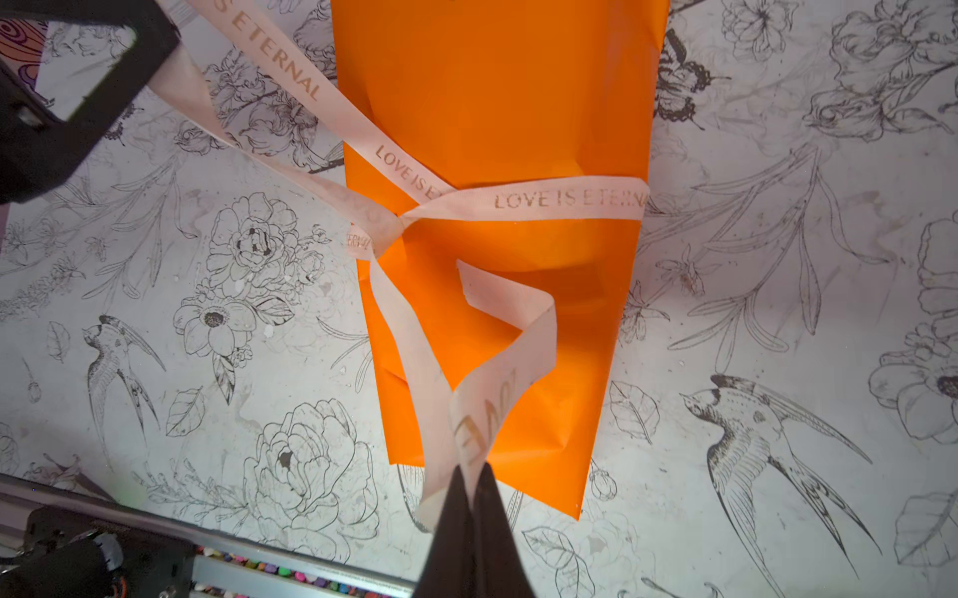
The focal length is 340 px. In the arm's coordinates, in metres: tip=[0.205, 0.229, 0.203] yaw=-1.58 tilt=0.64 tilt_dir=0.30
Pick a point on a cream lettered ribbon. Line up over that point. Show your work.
Cream lettered ribbon: at (537, 200)
Where the gripper would land: (518, 387)
Gap right in the picture ≈ 0.021 m
Gap up in the picture ≈ 0.118 m
Picture right, in the arm's axes = (cos(yaw), sin(yaw)) = (cos(-1.58), sin(-1.58)) = (-0.009, -1.000)
Picture up, in the arm's axes = (-sin(yaw), cos(yaw)) = (1.000, -0.009)
Move = gap right · picture right + gap up · picture up = 0.021 · (-0.009, -1.000) + 0.118 · (1.000, -0.009) = (0.118, -0.022) m
Target = tip + move = (0.205, 0.229) + (0.118, -0.022) = (0.323, 0.207) m
Distance to move = √(0.118² + (-0.022)²) = 0.120 m
Lined up to begin with (within 0.02 m)? 0.120 ≥ 0.02, so no
